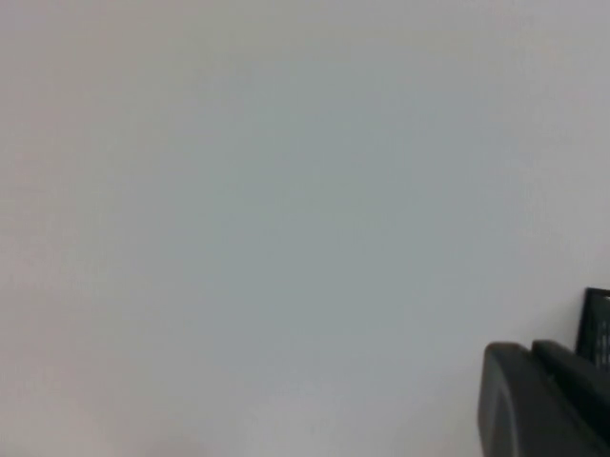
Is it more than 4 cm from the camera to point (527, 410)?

Yes.

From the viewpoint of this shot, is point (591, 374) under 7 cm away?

No.

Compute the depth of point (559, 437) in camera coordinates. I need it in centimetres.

It's about 7.6 cm away.

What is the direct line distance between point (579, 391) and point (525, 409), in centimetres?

Estimated: 1.3 cm.

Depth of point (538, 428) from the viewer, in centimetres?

It's about 7.8 cm away.

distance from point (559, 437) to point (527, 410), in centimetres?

It comes to 0.8 cm.

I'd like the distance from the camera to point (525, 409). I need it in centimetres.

It's roughly 8.4 cm from the lens.

